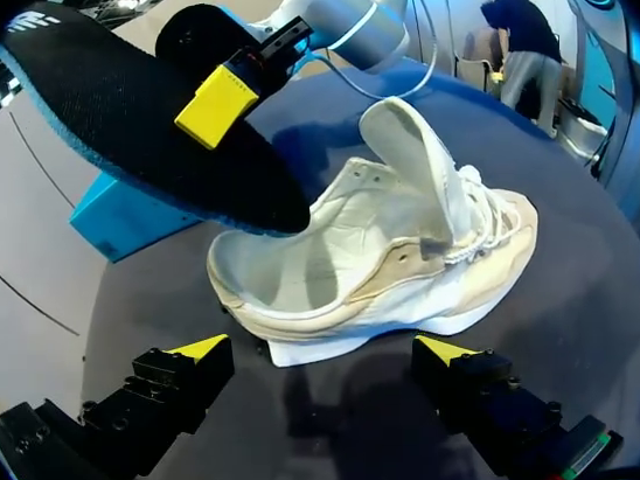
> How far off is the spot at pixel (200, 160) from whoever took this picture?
Around 3.3 inches.
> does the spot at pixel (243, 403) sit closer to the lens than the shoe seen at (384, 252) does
Nope.
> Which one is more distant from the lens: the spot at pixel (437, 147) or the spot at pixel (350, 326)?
The spot at pixel (350, 326).
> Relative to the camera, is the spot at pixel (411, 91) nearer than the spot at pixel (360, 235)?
Nope.
